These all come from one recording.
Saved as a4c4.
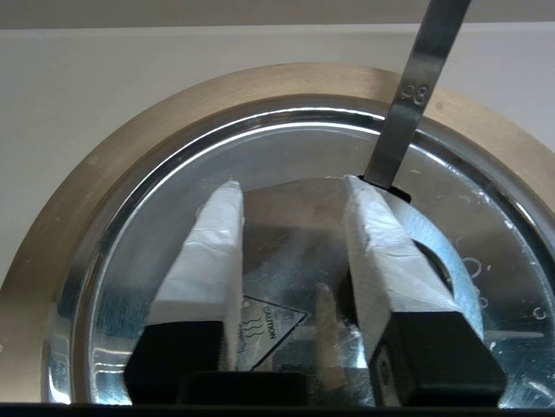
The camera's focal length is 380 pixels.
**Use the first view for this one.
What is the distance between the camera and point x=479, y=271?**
Around 18.3 cm

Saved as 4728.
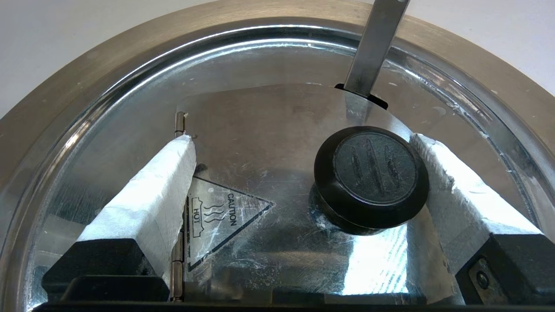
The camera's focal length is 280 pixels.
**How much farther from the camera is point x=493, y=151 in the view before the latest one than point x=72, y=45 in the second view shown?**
3.7 cm

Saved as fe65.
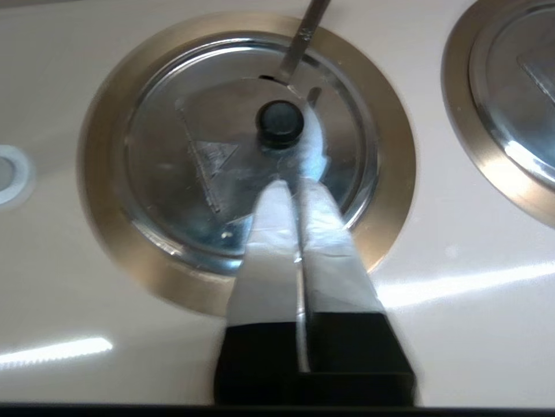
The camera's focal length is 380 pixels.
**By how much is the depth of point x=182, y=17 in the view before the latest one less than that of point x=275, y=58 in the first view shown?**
7.8 cm

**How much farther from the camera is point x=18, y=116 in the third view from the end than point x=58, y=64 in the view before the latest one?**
6.8 cm

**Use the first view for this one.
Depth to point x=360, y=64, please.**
Around 24.5 cm

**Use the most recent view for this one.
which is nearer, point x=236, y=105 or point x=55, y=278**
Point x=55, y=278

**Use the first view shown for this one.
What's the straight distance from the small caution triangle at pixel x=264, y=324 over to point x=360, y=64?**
Around 17.4 cm

